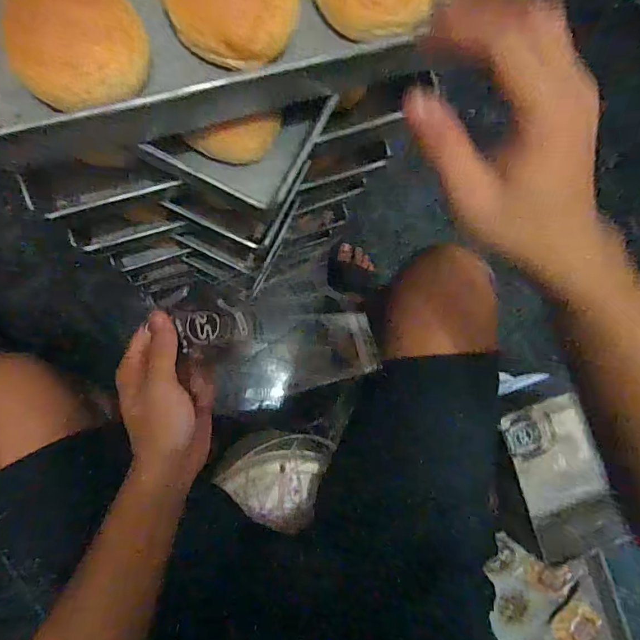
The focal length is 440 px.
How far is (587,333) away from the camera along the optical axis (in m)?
0.294

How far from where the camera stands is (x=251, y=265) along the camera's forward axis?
0.638 metres

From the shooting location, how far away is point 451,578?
1.650 feet

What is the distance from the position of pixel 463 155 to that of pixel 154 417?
270mm

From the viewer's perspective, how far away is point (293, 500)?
1.927 feet

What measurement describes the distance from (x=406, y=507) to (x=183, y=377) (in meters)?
0.366

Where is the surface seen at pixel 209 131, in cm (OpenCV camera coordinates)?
(-9.6, -16.2, 38.3)

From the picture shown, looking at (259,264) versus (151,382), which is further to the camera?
(259,264)

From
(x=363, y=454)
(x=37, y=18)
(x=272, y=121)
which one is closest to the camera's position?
(x=37, y=18)

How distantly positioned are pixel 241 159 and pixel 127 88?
0.105 meters

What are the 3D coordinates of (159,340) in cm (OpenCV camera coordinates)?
(-12.7, 1.7, 33.8)

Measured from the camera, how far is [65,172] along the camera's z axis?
0.420 m

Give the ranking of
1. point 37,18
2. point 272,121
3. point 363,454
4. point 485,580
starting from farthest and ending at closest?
1. point 363,454
2. point 485,580
3. point 272,121
4. point 37,18

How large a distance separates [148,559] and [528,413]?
1.855 ft

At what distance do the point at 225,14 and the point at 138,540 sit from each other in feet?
1.298

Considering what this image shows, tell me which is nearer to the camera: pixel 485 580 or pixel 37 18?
pixel 37 18

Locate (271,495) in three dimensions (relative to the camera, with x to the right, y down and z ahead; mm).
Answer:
(-66, 241, 587)

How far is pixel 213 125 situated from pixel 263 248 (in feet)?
0.905

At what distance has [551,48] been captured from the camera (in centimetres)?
23.9

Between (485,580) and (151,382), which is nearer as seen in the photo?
(151,382)

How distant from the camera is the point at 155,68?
1.405ft

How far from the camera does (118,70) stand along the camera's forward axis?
1.045ft

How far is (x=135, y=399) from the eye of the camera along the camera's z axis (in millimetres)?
324
